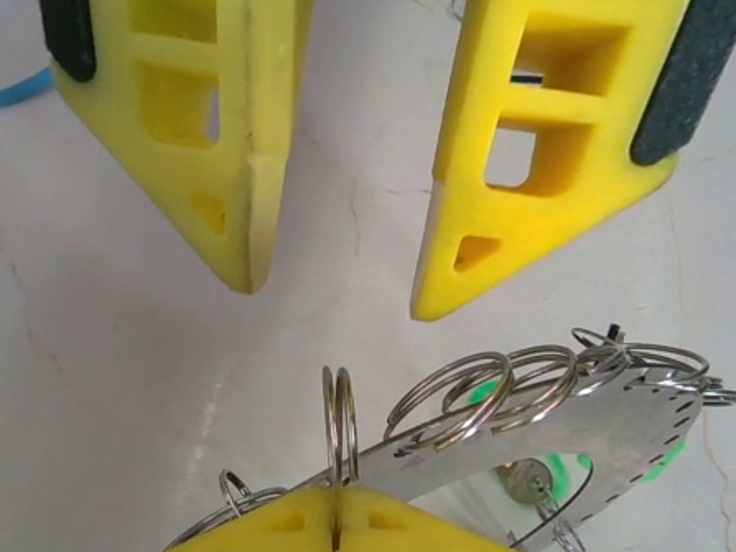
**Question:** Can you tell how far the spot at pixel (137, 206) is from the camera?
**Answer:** Roughly 12.8 inches

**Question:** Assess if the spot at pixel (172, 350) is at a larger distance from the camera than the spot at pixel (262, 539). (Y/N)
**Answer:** Y

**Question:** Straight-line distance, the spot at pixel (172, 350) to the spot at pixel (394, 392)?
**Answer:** Roughly 4.0 inches

